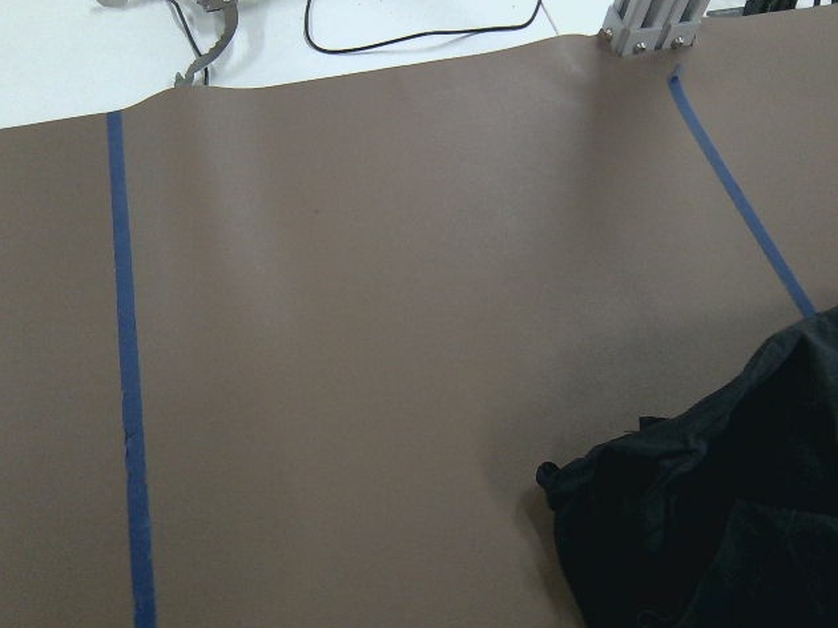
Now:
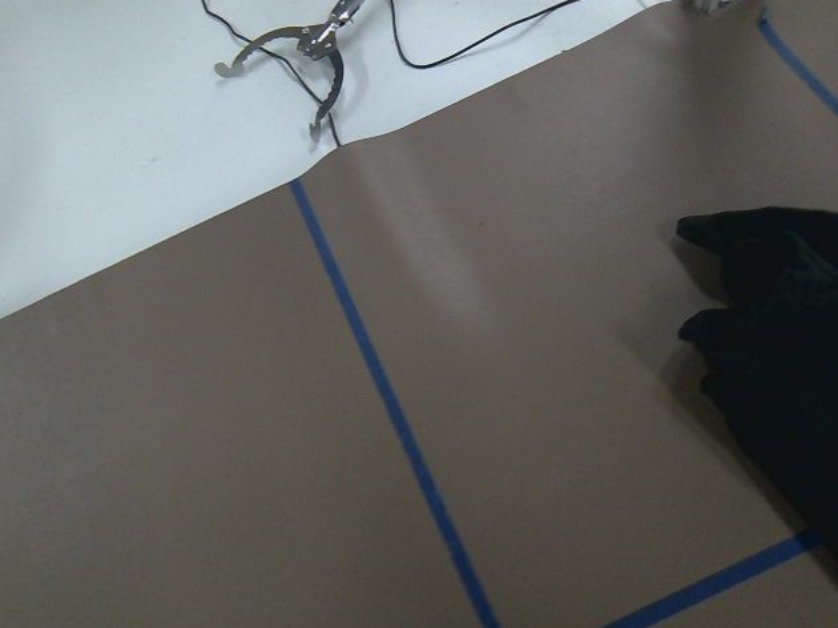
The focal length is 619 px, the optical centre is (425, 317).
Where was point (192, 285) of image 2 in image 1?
out of view
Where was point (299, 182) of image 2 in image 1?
[119, 115]
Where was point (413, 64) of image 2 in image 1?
[315, 45]
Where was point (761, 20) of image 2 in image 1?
[672, 77]
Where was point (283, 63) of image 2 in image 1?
[174, 7]
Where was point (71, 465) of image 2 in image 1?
out of view
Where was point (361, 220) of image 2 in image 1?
[175, 173]
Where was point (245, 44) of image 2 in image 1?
out of view
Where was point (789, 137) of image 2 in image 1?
[675, 200]
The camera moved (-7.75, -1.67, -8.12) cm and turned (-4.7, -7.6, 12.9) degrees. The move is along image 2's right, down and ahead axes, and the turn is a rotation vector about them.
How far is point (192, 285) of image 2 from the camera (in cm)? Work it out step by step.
In image 1: out of view, so can't triangulate
Depth ≈ 50.0 cm
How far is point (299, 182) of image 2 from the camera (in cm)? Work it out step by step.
In image 1: (119, 115)
Lens distortion: small
With the camera's turn undone = (119, 115) rotated by (4.7, 7.6, -12.9) degrees = (168, 134)
Disparity in x = 168 - 299 = -131 px
Pixels from centre = 168 - 425 = -257 px
Depth = (focal length · move right - pixels from centre · move ahead) / disparity = (619 · (-7.75) - (-257) · (-8.12)) / (-131) = (-4797.25 - 2086.84) / (-131) = -6884.09 / (-131) = 52.6 cm
